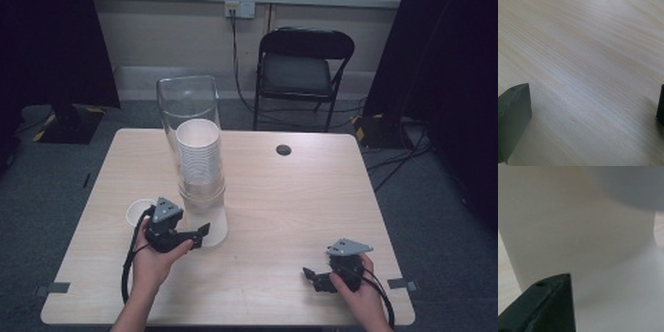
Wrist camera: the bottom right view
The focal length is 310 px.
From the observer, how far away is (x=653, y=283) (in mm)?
213

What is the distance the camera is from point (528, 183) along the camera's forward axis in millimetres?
160

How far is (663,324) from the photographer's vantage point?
0.628 feet

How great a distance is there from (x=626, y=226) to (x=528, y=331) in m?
0.144

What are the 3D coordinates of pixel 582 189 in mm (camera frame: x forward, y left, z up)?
(171, -2, 32)

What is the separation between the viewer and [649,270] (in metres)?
0.220

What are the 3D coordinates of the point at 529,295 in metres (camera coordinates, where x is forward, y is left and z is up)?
(0.085, 0.013, -0.012)

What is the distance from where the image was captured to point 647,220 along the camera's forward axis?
212 mm

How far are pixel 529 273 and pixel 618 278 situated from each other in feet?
0.194

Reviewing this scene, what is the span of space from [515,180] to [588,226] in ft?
0.164

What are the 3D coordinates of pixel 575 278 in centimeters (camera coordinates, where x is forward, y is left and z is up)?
(20.9, 0.3, -2.0)

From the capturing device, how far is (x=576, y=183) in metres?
0.167

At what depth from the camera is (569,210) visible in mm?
177

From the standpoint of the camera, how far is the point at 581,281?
21.2 centimetres

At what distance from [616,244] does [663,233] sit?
72 mm

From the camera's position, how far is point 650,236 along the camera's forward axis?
0.741 ft
